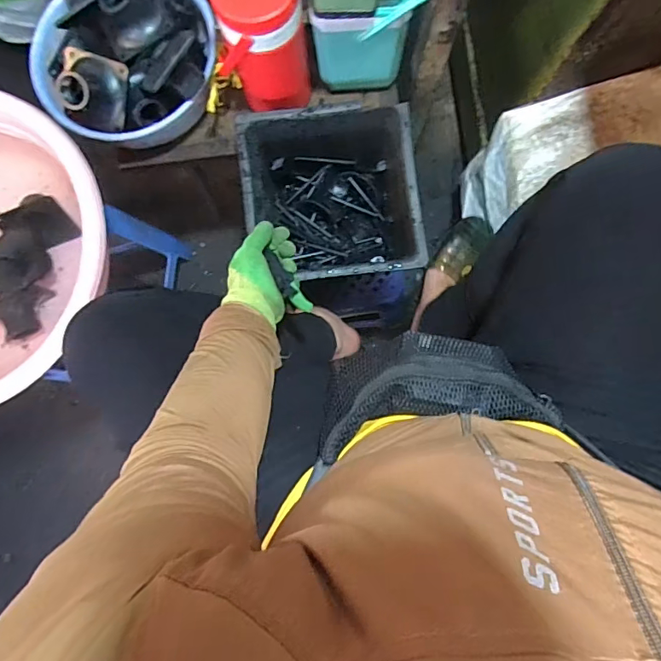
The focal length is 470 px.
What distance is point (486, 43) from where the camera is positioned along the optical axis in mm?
1007

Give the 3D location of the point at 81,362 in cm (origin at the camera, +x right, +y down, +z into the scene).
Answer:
(-27.5, 3.5, 52.5)

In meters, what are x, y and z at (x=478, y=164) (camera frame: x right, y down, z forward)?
(0.296, -0.334, 0.946)

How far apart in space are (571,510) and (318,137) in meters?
0.656

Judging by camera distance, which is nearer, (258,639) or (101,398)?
(258,639)

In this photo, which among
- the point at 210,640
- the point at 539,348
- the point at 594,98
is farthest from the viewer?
the point at 594,98

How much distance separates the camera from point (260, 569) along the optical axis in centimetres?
15.4

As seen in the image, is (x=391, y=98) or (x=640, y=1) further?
(x=391, y=98)

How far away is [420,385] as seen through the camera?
14.76 inches

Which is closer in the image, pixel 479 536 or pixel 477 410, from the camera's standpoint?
pixel 479 536

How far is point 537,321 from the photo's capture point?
476mm

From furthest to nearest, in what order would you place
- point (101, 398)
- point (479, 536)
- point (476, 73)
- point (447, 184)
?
point (447, 184) > point (476, 73) > point (101, 398) > point (479, 536)

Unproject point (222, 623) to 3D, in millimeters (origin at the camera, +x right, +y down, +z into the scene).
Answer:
(-30, 80, 131)

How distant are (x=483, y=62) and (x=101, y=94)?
0.789m

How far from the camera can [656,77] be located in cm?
73.0

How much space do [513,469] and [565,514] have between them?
3.1cm

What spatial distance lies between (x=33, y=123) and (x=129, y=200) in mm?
598

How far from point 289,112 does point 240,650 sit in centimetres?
67.2

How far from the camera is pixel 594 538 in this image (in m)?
0.186

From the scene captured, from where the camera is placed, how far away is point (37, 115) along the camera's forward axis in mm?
620

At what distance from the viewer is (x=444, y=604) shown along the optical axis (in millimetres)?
140

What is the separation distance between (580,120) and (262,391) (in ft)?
2.366

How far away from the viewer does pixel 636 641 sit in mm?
147
